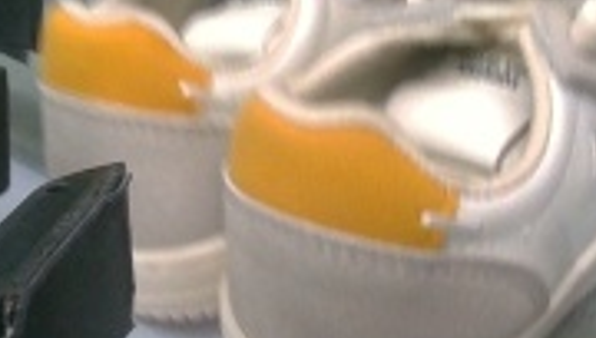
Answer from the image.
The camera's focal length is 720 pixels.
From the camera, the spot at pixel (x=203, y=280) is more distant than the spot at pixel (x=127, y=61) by 0.9 inches.
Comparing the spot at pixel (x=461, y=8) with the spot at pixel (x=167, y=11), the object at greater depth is the spot at pixel (x=167, y=11).
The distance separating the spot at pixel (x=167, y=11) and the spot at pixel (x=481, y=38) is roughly 3.2 inches.
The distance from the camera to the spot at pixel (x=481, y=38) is 5.8 inches.
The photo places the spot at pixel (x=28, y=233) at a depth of 3.1 inches.
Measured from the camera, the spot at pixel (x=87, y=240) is 3.3 inches away.
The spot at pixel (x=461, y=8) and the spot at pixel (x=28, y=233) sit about 4.1 inches from each other.
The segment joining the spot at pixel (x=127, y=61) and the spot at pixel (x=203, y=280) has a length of 2.0 inches.
